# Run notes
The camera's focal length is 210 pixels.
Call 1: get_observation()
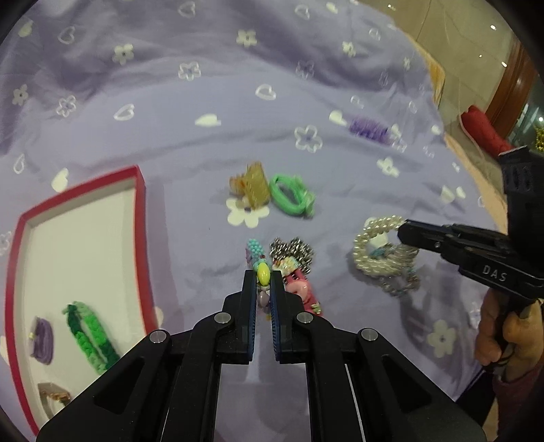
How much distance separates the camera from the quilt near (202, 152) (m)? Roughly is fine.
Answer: 0.23 m from the camera.
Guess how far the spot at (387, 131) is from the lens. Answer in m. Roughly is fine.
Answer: It's 0.32 m away.
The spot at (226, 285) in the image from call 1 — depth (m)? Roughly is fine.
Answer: Maybe 0.16 m.
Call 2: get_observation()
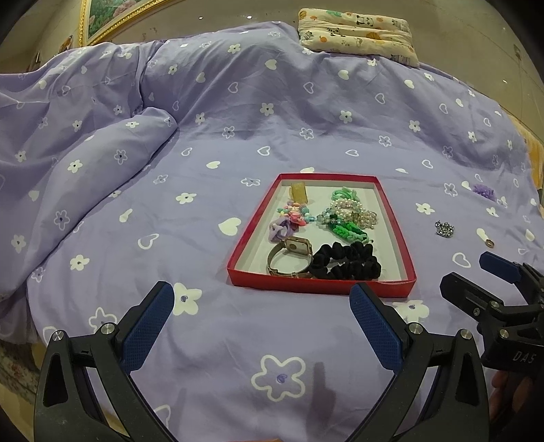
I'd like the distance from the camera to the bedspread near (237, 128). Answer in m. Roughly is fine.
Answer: Maybe 0.60 m.
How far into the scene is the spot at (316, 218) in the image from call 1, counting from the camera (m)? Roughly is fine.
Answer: It's about 0.22 m away.
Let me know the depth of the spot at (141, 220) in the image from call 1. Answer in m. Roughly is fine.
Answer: I'd estimate 0.17 m.
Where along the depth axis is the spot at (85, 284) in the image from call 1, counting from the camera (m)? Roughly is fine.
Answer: 0.13 m from the camera.
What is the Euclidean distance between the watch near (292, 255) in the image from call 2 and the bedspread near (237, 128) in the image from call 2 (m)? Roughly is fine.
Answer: roughly 0.48 m
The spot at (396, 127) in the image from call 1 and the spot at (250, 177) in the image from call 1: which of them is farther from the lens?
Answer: It's the spot at (396, 127) in the image from call 1.
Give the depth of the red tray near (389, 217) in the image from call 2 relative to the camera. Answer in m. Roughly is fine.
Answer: The red tray near (389, 217) in the image from call 2 sits about 0.29 m away.
